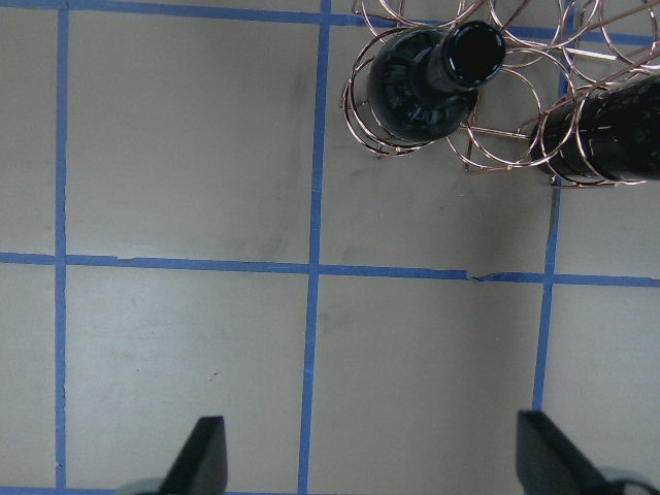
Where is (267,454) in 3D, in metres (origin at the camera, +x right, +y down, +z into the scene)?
(-0.070, 0.214, 0.486)

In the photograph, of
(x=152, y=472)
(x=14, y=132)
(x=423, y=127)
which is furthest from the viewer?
(x=152, y=472)

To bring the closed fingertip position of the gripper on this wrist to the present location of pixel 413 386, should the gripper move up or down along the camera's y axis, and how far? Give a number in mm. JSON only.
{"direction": "down", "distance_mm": 84}

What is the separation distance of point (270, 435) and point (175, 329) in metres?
0.144

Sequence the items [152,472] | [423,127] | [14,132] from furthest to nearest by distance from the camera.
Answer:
1. [152,472]
2. [14,132]
3. [423,127]

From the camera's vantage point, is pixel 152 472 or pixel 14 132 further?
pixel 152 472

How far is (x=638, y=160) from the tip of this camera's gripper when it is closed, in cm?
27.3

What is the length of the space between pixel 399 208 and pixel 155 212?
237 mm

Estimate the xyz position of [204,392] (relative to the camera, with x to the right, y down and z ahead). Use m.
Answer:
(-0.131, 0.148, 0.477)

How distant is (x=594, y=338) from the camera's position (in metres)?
0.489

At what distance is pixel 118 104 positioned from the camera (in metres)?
0.447

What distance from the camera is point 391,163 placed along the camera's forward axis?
1.521 ft

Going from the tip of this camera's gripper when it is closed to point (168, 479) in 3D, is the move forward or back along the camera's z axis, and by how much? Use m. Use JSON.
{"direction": "back", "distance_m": 0.049}

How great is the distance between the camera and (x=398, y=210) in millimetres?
468

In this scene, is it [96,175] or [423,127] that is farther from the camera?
[96,175]

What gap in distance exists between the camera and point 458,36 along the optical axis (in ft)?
0.684

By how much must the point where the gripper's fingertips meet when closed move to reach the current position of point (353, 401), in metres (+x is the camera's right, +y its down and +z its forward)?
(0.007, 0.100, 0.325)

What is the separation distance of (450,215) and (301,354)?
203 millimetres

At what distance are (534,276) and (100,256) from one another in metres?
0.429

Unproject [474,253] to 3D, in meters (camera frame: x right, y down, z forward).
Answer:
(0.138, 0.009, 0.475)

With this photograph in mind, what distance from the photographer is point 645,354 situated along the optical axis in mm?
493

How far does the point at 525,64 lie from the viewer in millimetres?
455

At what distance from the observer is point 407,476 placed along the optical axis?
19.45 inches

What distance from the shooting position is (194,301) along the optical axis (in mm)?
468

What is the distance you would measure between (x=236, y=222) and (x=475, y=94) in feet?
0.837

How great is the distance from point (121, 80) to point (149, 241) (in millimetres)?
153
